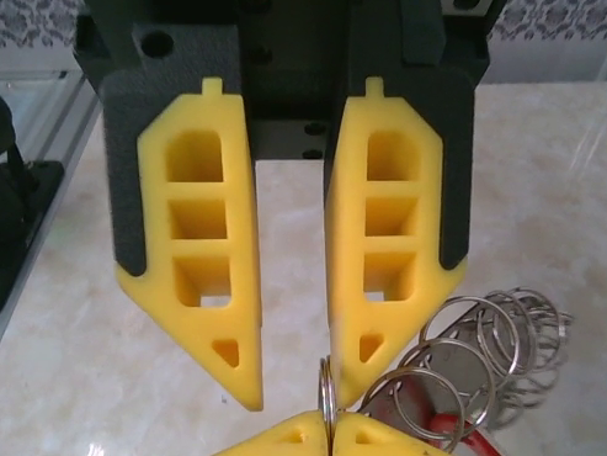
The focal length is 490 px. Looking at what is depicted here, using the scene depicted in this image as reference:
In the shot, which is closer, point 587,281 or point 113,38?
point 113,38

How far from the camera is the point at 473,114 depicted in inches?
3.81

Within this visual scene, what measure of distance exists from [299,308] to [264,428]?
0.338ft

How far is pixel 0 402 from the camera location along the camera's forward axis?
34.3cm

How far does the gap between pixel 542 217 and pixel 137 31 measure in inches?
18.05

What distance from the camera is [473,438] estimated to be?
0.301 m

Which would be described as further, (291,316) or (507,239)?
(507,239)

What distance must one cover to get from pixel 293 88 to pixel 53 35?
0.657 meters

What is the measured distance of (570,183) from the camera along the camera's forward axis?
507mm

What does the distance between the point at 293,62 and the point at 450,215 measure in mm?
52

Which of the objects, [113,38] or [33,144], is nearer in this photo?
[113,38]

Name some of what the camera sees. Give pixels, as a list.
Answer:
- key (451, 429)

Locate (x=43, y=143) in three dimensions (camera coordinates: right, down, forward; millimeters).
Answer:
(-294, -95, 569)

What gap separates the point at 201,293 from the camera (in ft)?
0.373

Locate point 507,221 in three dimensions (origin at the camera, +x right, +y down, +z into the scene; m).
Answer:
(0.201, -0.007, 0.465)

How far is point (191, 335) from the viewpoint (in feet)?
0.309

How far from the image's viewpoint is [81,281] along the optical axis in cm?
42.2

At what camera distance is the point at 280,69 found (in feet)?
0.392
